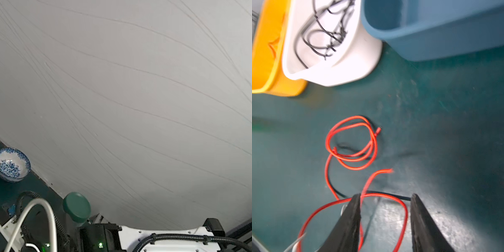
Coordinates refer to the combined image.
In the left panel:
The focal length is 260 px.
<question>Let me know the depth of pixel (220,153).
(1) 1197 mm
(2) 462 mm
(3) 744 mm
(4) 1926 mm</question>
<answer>3</answer>
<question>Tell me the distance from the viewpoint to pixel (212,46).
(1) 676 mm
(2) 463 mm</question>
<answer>1</answer>
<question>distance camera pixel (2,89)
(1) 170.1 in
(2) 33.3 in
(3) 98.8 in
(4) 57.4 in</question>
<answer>2</answer>
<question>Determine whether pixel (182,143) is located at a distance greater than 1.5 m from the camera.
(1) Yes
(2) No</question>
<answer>2</answer>
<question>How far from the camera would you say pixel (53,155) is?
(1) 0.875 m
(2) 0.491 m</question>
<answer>1</answer>
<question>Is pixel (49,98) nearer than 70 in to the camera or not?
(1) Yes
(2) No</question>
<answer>1</answer>
